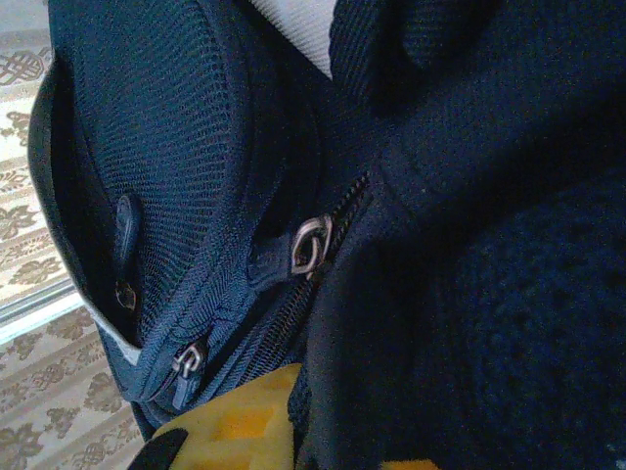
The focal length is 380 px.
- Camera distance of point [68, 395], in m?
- 0.596 metres
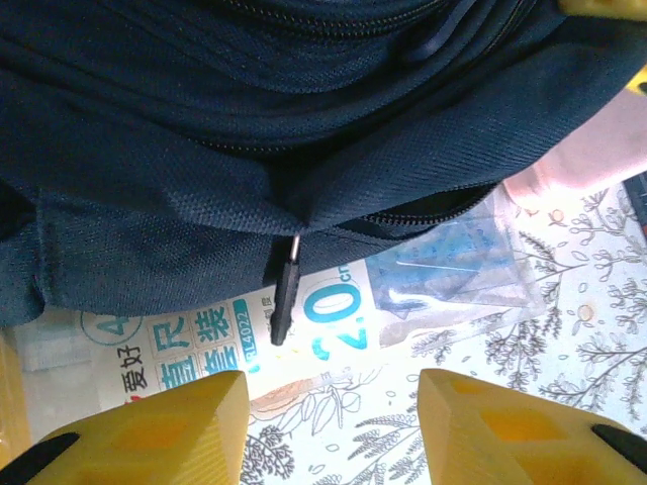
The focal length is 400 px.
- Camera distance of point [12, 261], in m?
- 0.094 metres
